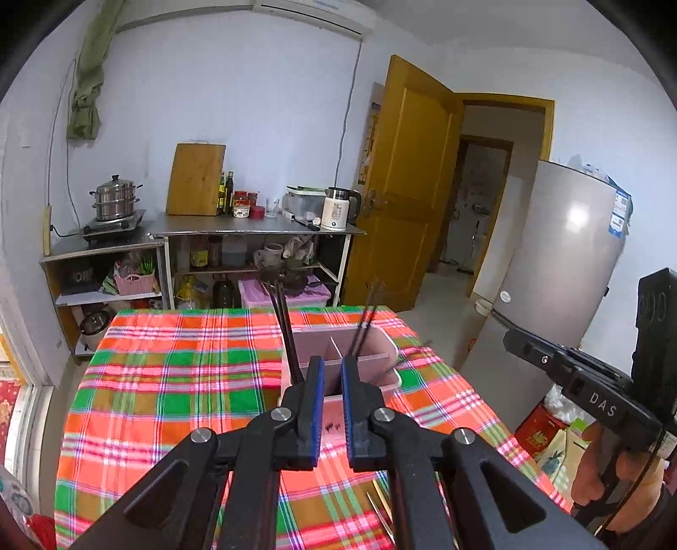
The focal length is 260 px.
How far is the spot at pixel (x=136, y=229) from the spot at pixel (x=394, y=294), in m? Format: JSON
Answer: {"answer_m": 1.89}
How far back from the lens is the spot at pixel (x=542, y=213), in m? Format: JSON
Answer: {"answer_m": 0.82}
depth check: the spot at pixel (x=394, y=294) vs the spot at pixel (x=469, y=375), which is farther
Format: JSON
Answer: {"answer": "spot at pixel (x=394, y=294)"}
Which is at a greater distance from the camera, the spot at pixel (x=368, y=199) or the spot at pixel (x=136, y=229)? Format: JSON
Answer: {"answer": "spot at pixel (x=368, y=199)"}
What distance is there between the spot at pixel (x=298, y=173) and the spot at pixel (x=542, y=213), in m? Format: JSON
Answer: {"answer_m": 1.46}
